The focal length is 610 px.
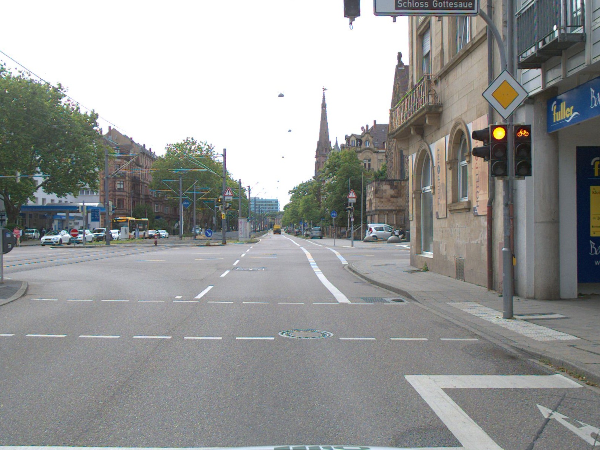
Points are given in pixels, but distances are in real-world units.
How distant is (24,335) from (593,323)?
8.22 meters

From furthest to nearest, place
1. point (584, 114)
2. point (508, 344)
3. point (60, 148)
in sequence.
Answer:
point (60, 148) → point (584, 114) → point (508, 344)

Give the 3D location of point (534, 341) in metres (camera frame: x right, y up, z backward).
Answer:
(3.07, -1.45, -7.98)

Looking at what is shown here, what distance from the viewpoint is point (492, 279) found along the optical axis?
44.6 feet

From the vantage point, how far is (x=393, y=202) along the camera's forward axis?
72.4m

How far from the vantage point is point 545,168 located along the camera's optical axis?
12.3 m

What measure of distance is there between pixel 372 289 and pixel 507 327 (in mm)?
6148

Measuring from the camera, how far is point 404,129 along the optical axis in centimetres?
2081

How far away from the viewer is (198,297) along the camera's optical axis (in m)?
12.8

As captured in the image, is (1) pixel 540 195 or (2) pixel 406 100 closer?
(1) pixel 540 195

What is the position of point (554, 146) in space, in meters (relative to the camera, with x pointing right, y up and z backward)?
(5.09, 1.49, -12.19)

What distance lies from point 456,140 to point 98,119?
232 ft

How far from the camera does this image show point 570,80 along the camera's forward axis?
11818 millimetres

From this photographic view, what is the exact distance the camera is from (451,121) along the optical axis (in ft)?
55.4

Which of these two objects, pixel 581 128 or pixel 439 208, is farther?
pixel 439 208

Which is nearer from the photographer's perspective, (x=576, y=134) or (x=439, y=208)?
(x=576, y=134)

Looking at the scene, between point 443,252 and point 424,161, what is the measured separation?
13.7ft

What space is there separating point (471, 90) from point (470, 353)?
9449 mm

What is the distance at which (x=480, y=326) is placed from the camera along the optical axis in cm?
932

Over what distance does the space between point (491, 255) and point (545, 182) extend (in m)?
2.13

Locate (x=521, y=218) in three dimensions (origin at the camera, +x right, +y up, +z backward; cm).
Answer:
(462, 13, -1273)

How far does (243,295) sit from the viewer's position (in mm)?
13407

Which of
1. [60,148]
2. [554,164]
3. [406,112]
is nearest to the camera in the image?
[554,164]
